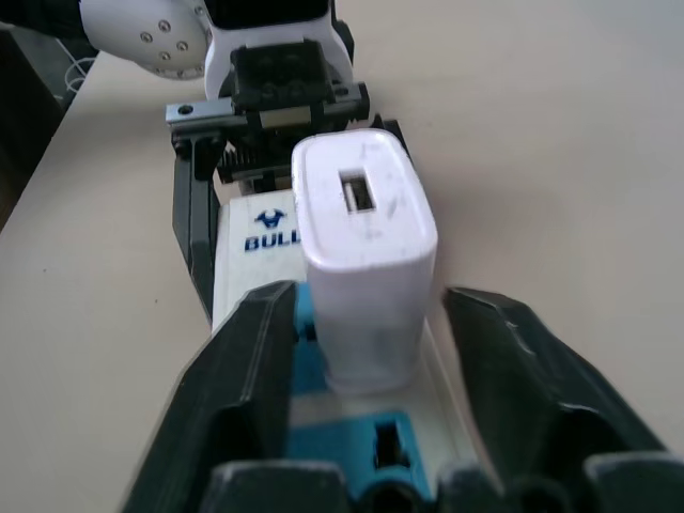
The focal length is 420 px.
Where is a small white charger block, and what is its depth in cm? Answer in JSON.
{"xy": [364, 216], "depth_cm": 7.9}
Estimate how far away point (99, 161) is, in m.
0.226
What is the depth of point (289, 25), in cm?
15.6
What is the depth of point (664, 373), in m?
0.135
